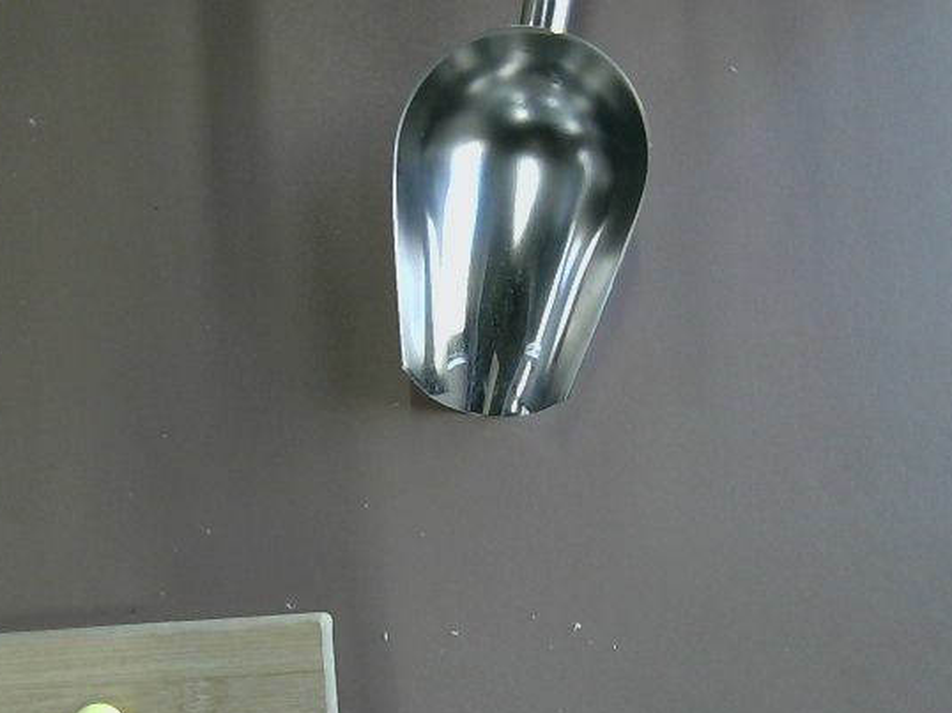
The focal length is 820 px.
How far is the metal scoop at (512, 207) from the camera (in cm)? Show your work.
Physical size ≈ 9.3 cm
Opposite edges: (395, 207), (637, 207)
Size in pixels = 637 − 395 = 242 px
Distance = focal length × physical size ÷ size in pixels = 820 × 9.3 ÷ 242 = 31.5 cm
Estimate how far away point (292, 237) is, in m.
0.35
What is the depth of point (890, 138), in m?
0.35
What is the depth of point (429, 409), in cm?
34.6
